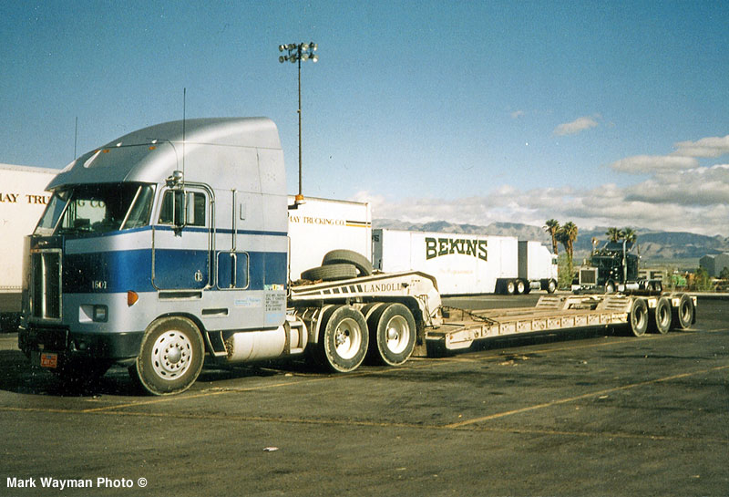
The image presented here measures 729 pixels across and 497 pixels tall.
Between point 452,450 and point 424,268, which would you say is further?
point 424,268

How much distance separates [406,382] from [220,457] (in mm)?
5031

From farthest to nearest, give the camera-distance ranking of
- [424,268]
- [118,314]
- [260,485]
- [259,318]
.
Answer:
[424,268], [259,318], [118,314], [260,485]

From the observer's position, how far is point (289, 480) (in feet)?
19.3

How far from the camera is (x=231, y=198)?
10.8m

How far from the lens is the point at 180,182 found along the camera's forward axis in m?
10.1

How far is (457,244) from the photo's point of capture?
151 feet

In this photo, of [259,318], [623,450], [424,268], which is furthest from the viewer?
[424,268]

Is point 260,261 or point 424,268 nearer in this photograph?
point 260,261

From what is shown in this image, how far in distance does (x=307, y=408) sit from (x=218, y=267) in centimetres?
260

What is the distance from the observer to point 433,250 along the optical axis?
4419cm

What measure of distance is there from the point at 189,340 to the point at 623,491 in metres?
6.47

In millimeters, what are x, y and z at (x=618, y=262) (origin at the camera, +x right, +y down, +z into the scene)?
(13228, 712, 38625)

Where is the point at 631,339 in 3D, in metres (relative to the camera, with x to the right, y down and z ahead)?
(6.77, 2.31, 18.77)

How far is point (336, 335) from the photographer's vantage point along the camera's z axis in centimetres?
1237

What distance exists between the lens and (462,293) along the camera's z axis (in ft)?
153

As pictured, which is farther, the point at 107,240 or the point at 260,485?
the point at 107,240

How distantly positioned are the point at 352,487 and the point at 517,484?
1.27 meters

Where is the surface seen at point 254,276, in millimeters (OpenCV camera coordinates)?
(-1637, 421, 11047)

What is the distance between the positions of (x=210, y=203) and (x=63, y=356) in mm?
2812

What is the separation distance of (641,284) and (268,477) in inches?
1410

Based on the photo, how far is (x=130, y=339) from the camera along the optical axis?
31.3 feet

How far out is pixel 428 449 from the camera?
6.94 meters
